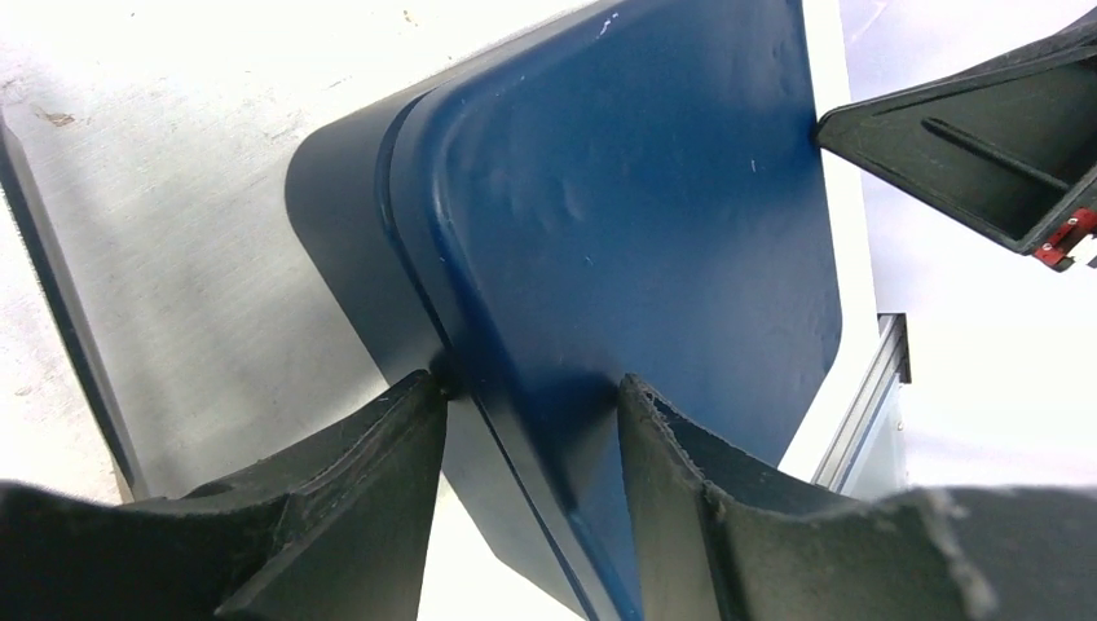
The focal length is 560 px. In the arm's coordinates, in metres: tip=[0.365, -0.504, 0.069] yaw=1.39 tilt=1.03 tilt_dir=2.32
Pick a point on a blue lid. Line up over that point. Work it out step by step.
Blue lid: at (607, 219)
Spot straight below the gripper: (526, 381)
Gap right in the image: about 0.013 m
Gap up in the image: about 0.042 m
Image right, in the arm's axes = (cos(yaw), sin(yaw)) = (cos(1.39), sin(1.39)) = (0.180, 0.984)
Image up, in the arm's axes = (-sin(yaw), cos(yaw)) = (-0.984, 0.180)
Move = gap right * image right + gap up * image up = 0.013 * (0.180, 0.984) + 0.042 * (-0.984, 0.180) = (-0.039, 0.020) m
Goal = tip + move = (0.365, -0.504) + (-0.039, 0.020) = (0.326, -0.484) m
Distance to move = sqrt((-0.039)^2 + 0.020^2) = 0.044 m
Lined up already (within 0.02 m)? 0.044 >= 0.02, so no
